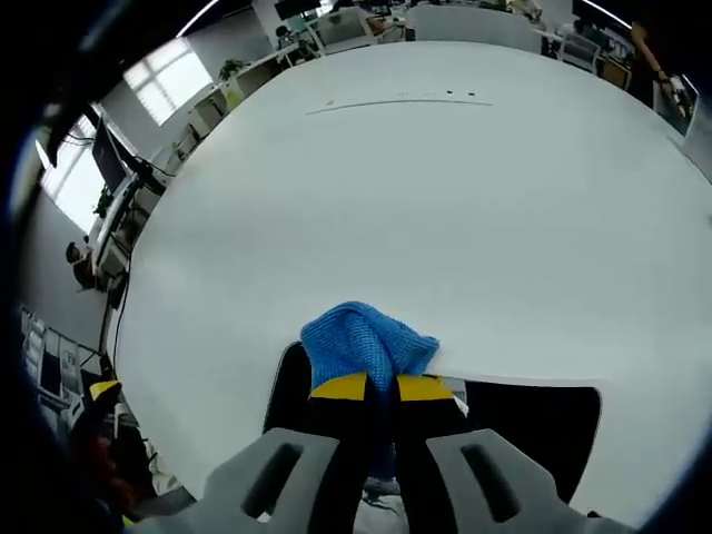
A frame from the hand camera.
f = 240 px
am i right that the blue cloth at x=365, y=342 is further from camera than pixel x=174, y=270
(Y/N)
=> N.
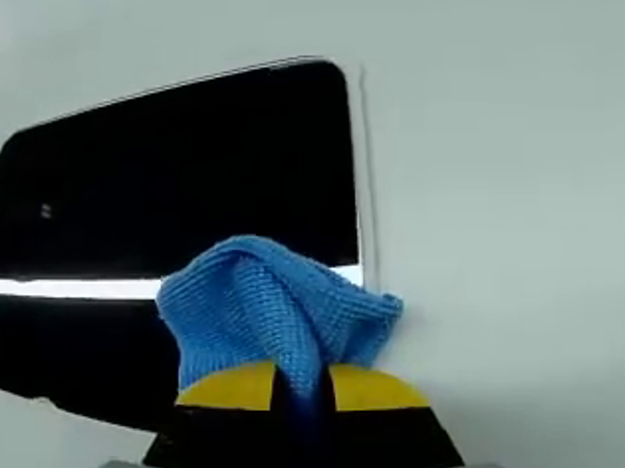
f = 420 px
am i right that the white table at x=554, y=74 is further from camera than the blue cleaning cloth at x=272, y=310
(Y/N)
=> Y.
